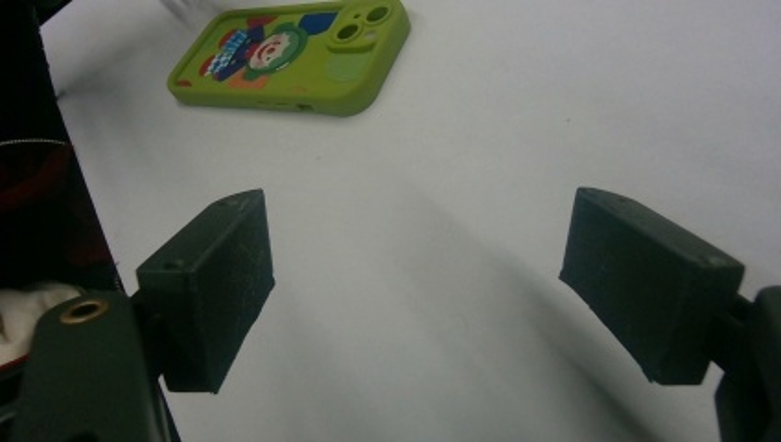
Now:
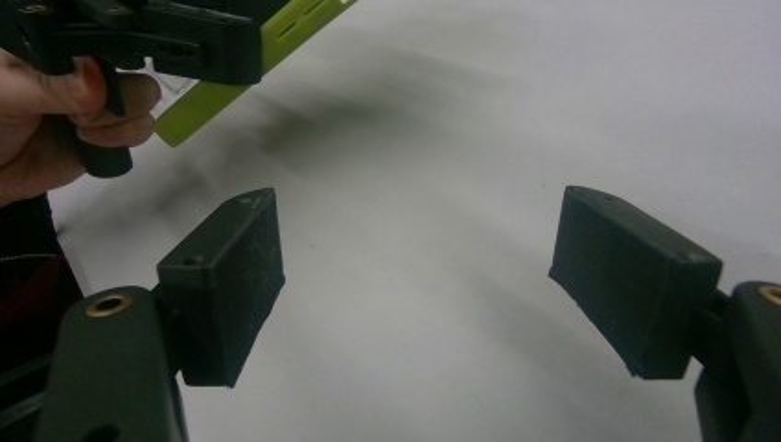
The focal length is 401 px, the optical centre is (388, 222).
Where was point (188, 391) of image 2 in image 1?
hidden
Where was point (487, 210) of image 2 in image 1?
[503, 138]
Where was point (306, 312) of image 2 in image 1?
[302, 219]
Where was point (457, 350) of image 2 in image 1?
[449, 269]
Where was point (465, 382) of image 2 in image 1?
[452, 299]
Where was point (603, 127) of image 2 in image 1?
[642, 66]
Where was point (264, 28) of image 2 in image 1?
moved
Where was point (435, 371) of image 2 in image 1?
[424, 286]
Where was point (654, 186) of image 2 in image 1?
[687, 129]
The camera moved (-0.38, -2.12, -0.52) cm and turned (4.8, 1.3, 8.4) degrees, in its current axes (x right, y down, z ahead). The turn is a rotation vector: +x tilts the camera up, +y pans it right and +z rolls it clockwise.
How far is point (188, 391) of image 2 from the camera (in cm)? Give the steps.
Match in image 1: hidden, so can't triangulate
Estimated depth ≈ 18.2 cm
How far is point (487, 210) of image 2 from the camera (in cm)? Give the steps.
Match in image 1: (503, 138)
Lens distortion: small
Corrected for the turn = (503, 138) rotated by (-4.8, -1.3, -8.4) degrees = (481, 158)
Disparity in y = 158 − 210 = -52 px
Pixels from centre = 158 − 222 = -64 px
Depth = (focal length × move down − pixels from centre × move ahead) / disparity = (401 × (-2.12) − (-64) × (-0.52)) / (-52) = (-850.12 − 33.28) / (-52) = -883.4 / (-52) = 17.0 cm
